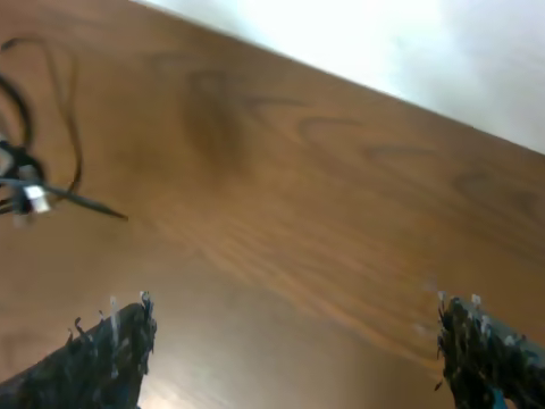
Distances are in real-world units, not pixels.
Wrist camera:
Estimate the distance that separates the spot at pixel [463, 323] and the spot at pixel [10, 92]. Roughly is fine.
78 cm
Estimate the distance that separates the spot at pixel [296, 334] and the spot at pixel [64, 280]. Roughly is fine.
34 cm
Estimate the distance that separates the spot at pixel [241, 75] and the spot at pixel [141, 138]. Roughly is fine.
19 cm
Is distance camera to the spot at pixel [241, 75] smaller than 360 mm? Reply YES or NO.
NO
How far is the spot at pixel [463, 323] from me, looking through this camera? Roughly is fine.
8 cm
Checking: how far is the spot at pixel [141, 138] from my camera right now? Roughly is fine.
59 cm
